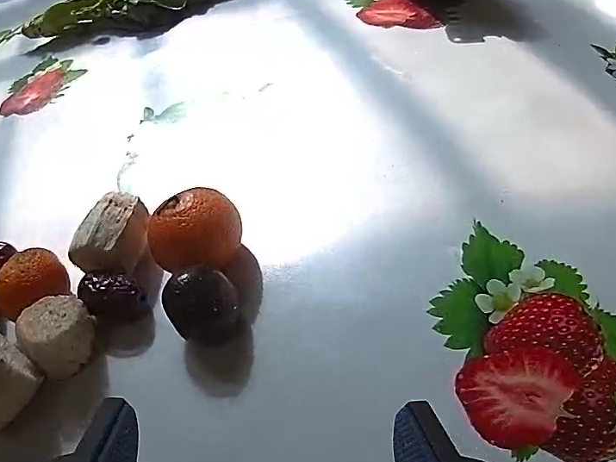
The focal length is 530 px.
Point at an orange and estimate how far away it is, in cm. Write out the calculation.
Pixel: (196, 229)
Edges: (147, 232), (241, 225)
Apparent size = sqrt((241 - 147)^2 + (232 - 225)^2) = 94 px
Physical size: about 3.5 cm
Distance = focal length * physical size / apparent size = 530 * 3.5 / 94 = 19.7 cm
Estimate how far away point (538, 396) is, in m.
0.141
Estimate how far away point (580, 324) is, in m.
0.151
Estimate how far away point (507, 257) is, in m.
0.174
